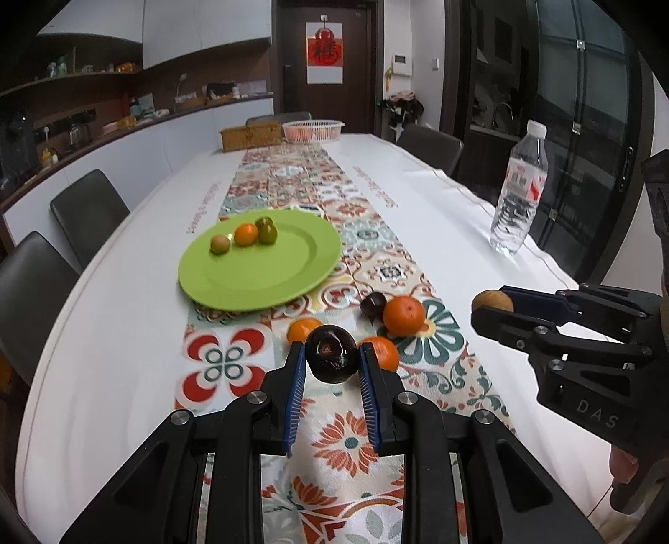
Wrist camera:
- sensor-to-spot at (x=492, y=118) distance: 194.6 cm.
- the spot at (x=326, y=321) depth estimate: 25.8 cm.
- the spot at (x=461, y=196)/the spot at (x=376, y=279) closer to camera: The spot at (x=376, y=279).
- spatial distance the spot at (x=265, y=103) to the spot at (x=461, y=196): 171.7 cm.
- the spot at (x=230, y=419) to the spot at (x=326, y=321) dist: 19.4 cm.
